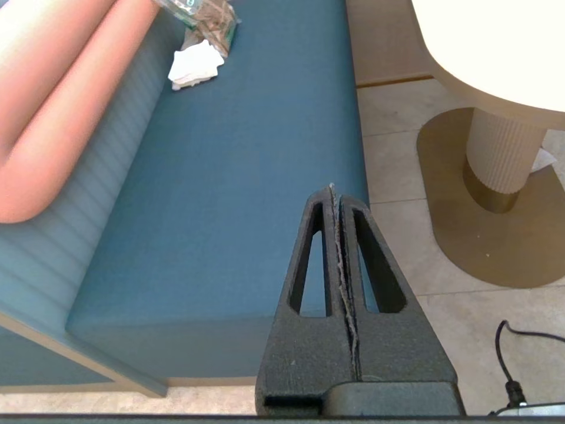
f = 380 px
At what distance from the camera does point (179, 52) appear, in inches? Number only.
45.6
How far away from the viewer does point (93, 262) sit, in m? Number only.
0.799
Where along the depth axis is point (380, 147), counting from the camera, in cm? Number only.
128.9
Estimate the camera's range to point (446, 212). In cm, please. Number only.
106.9
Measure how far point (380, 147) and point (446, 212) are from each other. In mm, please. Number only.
338
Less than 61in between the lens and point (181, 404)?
yep
